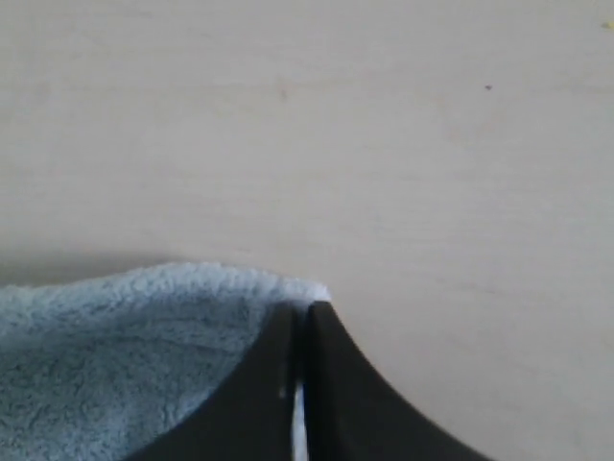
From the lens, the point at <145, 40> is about fourteen centimetres away.
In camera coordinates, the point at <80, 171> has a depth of fourteen centimetres.
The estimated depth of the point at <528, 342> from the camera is thirteen centimetres.
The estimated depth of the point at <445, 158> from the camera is fourteen centimetres.
